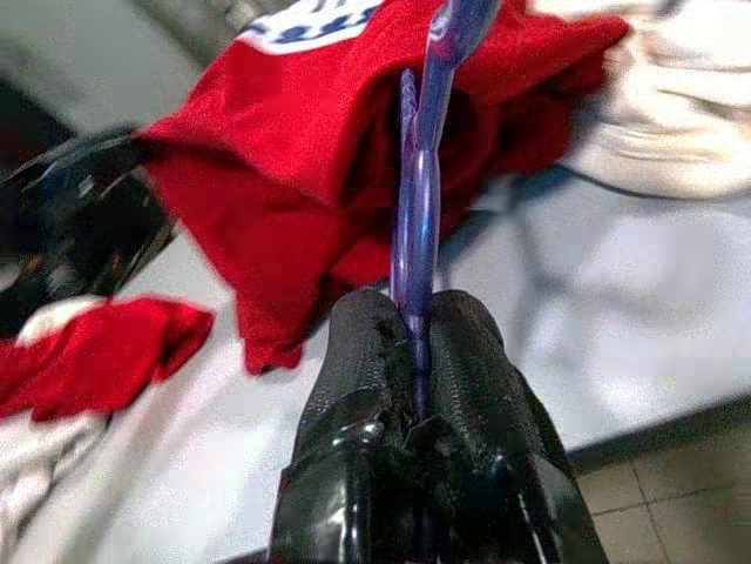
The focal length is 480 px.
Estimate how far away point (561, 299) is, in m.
0.17
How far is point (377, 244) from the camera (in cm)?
26.4
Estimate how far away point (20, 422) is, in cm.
47.7
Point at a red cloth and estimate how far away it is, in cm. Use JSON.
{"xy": [119, 347], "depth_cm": 47.1}
